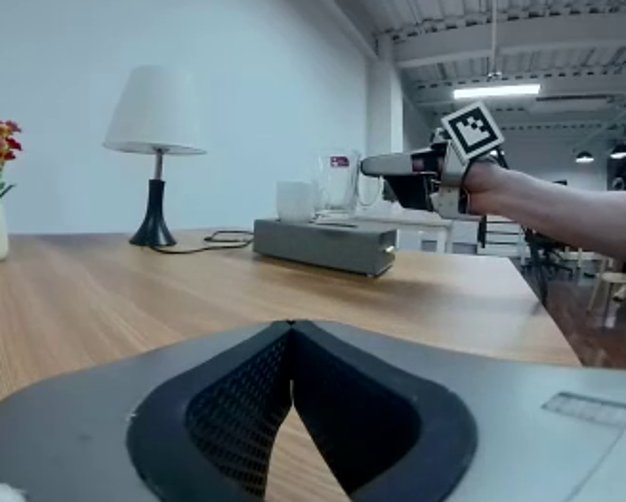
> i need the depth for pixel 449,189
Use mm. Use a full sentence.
Along the camera's viewing axis, pixel 449,189 is 368 mm out.
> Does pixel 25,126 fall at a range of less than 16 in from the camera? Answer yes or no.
No
